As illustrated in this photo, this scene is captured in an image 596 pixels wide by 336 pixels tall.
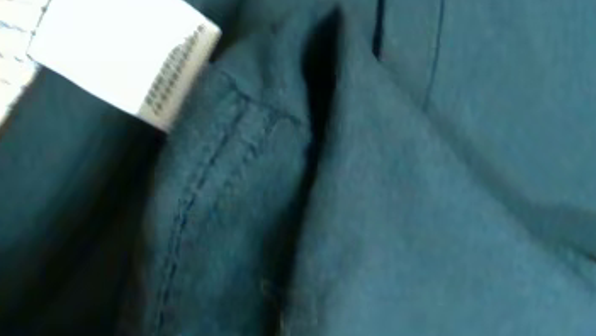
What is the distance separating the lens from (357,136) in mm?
143

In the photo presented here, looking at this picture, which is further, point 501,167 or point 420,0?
point 501,167

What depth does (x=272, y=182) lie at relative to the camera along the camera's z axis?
0.436ft

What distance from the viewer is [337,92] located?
5.49 inches

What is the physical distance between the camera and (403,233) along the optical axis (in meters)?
0.160

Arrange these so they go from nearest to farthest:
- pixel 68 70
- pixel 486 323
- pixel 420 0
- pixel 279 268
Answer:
pixel 68 70, pixel 279 268, pixel 420 0, pixel 486 323

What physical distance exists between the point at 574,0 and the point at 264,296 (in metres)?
0.146

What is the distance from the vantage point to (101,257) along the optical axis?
0.128 m

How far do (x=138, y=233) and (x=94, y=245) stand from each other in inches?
0.42

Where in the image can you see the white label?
(124, 36)

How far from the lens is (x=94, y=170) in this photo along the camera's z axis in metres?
0.124

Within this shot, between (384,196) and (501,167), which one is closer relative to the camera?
(384,196)

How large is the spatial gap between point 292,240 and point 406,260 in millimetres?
42

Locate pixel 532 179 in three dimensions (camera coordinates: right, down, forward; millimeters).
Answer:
(83, 4, 200)

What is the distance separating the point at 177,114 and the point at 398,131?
2.36 inches

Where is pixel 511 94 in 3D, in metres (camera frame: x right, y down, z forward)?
(0.070, -0.024, 0.186)

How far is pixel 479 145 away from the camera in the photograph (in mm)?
184

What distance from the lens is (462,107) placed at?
0.177 m
